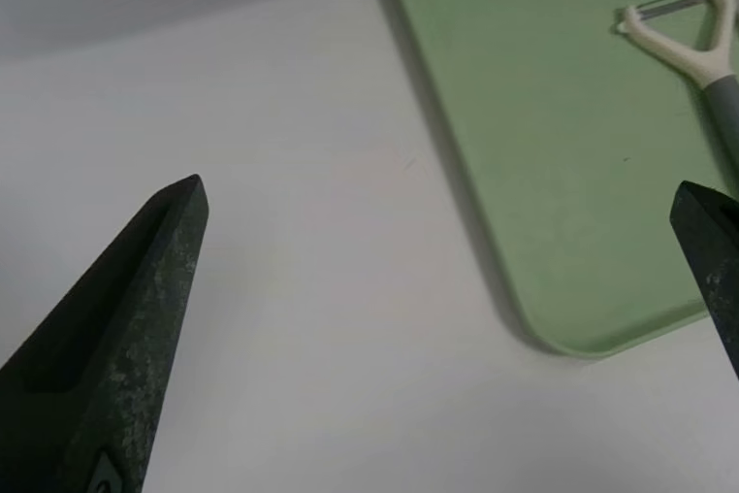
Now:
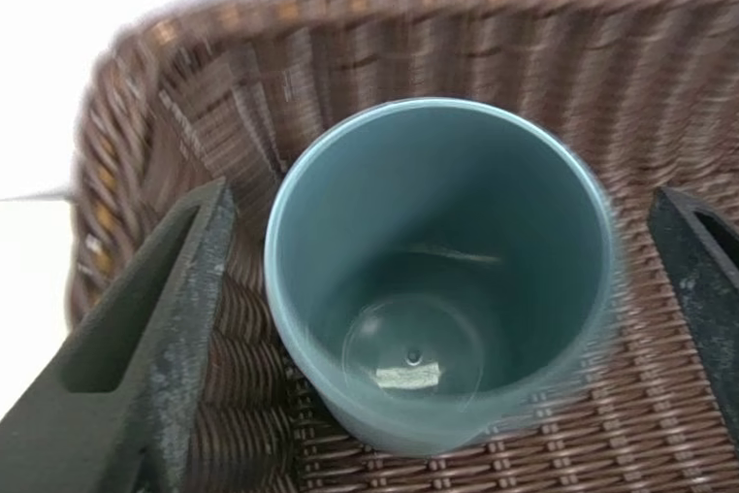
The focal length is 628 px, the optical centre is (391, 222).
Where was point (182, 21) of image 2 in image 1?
out of view
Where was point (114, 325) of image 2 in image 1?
on the gripper
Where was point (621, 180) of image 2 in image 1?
out of view
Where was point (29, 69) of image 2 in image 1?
out of view
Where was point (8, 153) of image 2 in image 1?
out of view
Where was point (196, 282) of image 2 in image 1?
on the gripper
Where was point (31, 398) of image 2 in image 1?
on the gripper
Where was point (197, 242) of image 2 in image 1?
on the gripper
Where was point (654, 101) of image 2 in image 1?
out of view
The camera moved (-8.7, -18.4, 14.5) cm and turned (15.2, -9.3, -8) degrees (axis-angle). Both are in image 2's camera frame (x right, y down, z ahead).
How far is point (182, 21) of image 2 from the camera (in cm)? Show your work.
In image 1: out of view, so can't triangulate
Depth ≈ 17.6 cm
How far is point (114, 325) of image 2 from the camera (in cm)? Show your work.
In image 1: it moves with the camera, so can't triangulate
Depth ≈ 9.0 cm
